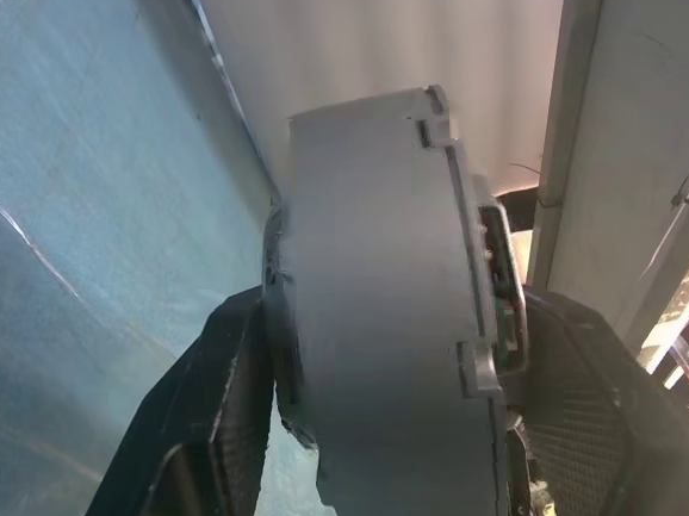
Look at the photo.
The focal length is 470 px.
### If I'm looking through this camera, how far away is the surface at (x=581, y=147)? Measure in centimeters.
approximately 50.8 centimeters

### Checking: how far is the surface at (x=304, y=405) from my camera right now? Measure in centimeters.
approximately 8.0 centimeters

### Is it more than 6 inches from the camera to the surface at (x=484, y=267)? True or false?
false

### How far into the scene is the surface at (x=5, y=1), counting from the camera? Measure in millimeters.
approximately 187 millimeters

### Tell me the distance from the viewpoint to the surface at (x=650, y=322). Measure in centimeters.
approximately 44.2 centimeters

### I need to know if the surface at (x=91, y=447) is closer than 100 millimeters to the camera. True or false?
false

